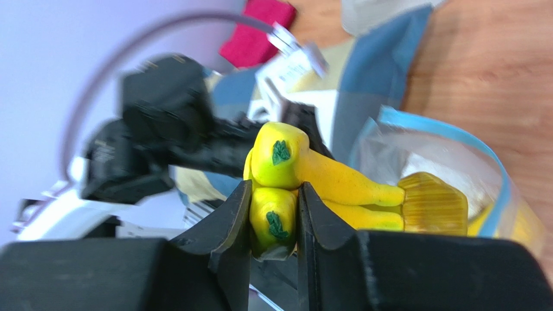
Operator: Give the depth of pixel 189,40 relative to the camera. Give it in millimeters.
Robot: That's 839 mm.
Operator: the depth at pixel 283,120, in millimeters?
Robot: Maybe 237 mm.
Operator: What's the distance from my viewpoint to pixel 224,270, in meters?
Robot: About 0.068 m.
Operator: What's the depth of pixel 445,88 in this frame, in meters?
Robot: The camera is 0.464 m from pixel 445,88.
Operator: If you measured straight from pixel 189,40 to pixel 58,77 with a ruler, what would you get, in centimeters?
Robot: My estimate is 35.6 cm.
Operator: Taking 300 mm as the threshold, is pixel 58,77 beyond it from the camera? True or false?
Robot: true
